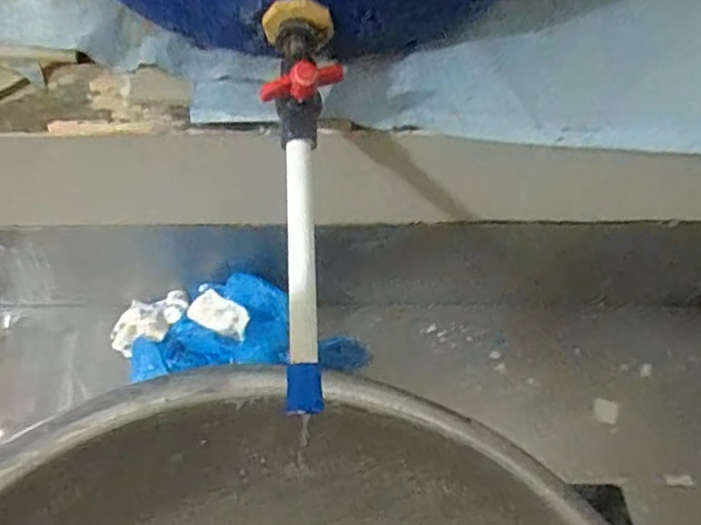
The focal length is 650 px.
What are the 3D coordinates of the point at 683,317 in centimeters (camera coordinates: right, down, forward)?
(41.2, 6.8, 82.4)

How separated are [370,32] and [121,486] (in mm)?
466

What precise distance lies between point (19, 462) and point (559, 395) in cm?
58.3

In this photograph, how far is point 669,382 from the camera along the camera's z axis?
0.793 meters

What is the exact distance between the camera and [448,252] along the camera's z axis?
2.472ft

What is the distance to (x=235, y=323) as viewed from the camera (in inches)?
28.81

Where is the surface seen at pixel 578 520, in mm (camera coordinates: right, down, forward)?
(218, 247, 634)

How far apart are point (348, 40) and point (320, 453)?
411 millimetres

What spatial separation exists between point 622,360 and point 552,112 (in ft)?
1.161

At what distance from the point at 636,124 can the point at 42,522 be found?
64.4 cm

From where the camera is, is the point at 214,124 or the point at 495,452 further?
the point at 495,452

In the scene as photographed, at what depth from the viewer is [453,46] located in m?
0.662

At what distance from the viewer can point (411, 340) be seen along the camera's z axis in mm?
827

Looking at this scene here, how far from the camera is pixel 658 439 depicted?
29.77 inches

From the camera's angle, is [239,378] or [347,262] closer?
[239,378]

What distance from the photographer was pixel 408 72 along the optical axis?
63.5 centimetres

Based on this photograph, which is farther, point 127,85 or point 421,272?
point 421,272

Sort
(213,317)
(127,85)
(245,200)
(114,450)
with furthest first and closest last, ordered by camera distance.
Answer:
(213,317), (245,200), (127,85), (114,450)

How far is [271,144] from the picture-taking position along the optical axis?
615 millimetres

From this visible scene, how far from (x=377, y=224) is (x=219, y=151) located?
19.2cm

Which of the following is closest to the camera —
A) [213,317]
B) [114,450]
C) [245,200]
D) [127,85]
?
[114,450]

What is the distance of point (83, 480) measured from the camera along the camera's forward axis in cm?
53.3

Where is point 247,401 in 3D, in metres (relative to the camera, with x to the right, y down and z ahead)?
(-0.092, 0.125, 0.580)
